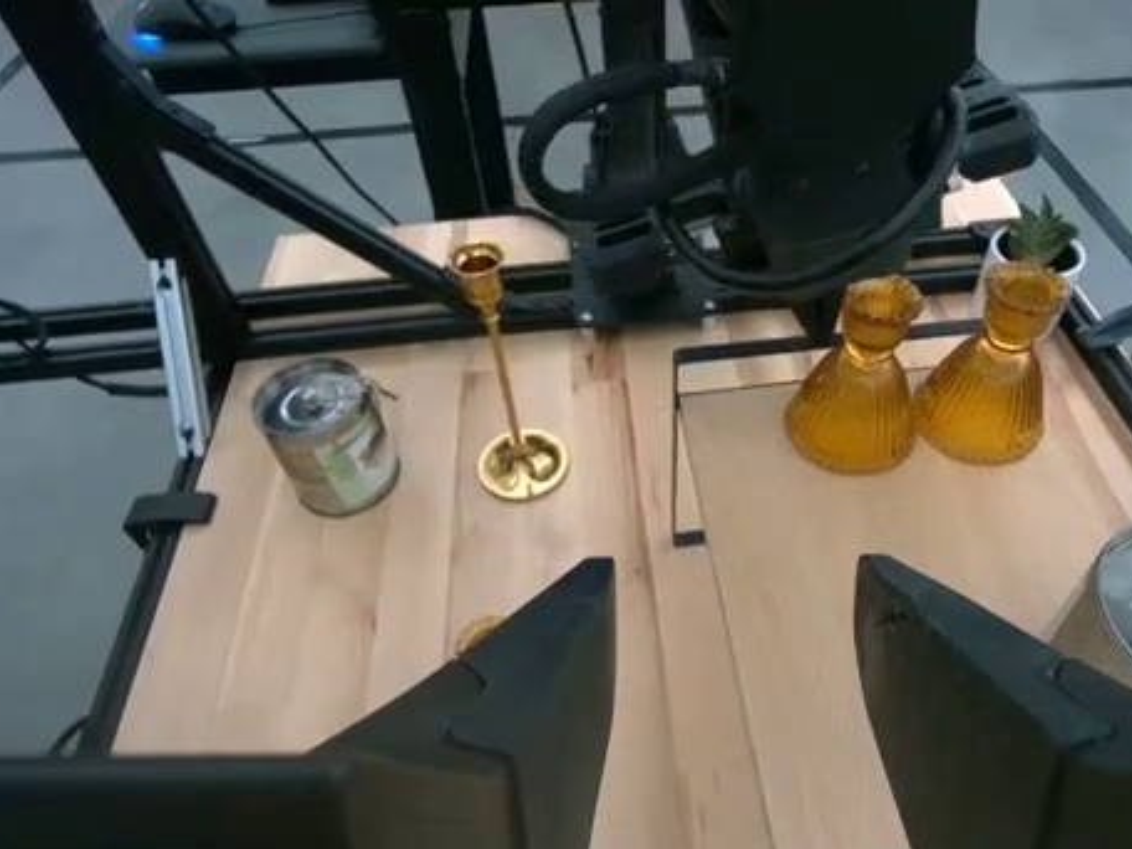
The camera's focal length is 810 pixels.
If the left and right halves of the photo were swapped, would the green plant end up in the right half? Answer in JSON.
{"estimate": "no"}
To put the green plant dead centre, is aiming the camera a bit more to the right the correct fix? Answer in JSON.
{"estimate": "yes"}
